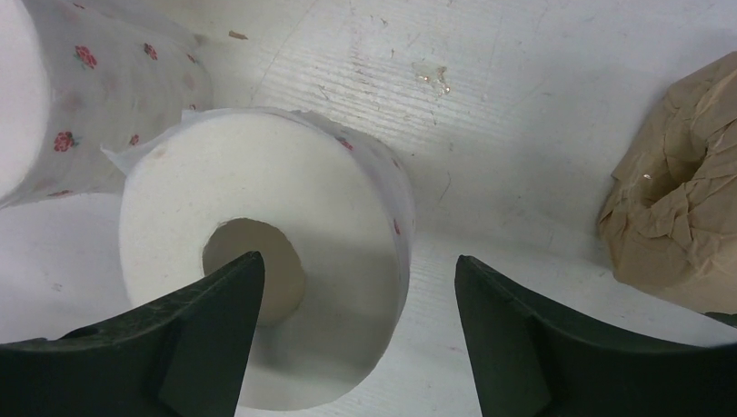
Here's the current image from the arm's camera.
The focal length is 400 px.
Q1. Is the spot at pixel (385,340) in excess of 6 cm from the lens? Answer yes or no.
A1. Yes.

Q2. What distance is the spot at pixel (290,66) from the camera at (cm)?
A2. About 23.8 cm.

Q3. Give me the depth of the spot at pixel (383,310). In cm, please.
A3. About 13.3 cm.

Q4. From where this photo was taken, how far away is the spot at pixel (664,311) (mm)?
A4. About 229 mm.

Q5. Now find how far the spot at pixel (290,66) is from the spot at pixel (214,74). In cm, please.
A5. About 5.0 cm.

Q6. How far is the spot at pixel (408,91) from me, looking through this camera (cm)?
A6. About 23.0 cm.

